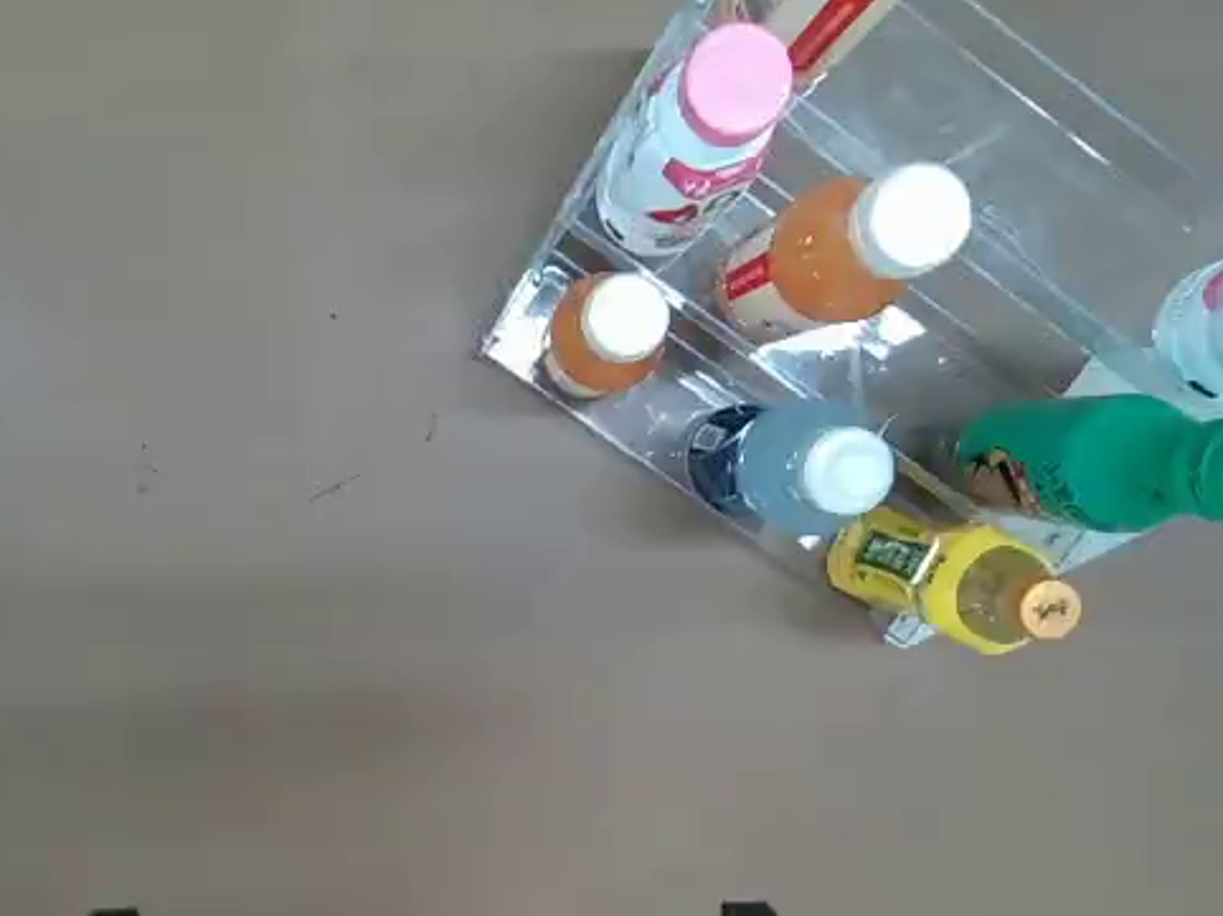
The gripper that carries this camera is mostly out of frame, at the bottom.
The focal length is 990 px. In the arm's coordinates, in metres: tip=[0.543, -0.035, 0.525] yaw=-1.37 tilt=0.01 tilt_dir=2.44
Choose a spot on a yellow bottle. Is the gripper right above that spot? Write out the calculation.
Yellow bottle: pixel (975, 582)
Where the gripper would land: (490, 556)
Gap right in the picture ≈ 0.247 m
Gap up in the picture ≈ 0.004 m
Picture right, in the arm's axes = (cos(yaw), sin(yaw)) = (cos(-1.37), sin(-1.37)) = (0.199, -0.980)
Picture up, in the arm's axes = (-sin(yaw), cos(yaw)) = (0.980, 0.199)
Move = gap right × picture right + gap up × picture up = 0.247 × (0.199, -0.980) + 0.004 × (0.980, 0.199) = (0.053, -0.241) m
Goal = tip + move = (0.543, -0.035) + (0.053, -0.241) = (0.596, -0.276) m
Length of the move = √(0.053² + (-0.241)²) = 0.247 m
Lined up (within 0.02 m)? 0.247 ≥ 0.02, so no
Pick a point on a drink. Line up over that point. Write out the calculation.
Drink: pixel (838, 257)
Where the gripper would land: (490, 556)
Gap right in the picture ≈ 0.144 m
Gap up in the picture ≈ 0.148 m
Picture right, in the arm's axes = (cos(yaw), sin(yaw)) = (cos(-1.37), sin(-1.37)) = (0.199, -0.980)
Picture up, in the arm's axes = (-sin(yaw), cos(yaw)) = (0.980, 0.199)
Move = gap right × picture right + gap up × picture up = 0.144 × (0.199, -0.980) + 0.148 × (0.980, 0.199) = (0.174, -0.112) m
Goal = tip + move = (0.543, -0.035) + (0.174, -0.112) = (0.717, -0.147) m
Length of the move = √(0.174² + (-0.112)²) = 0.207 m
Lined up before moving (within 0.02 m)? 0.207 ≥ 0.02, so no
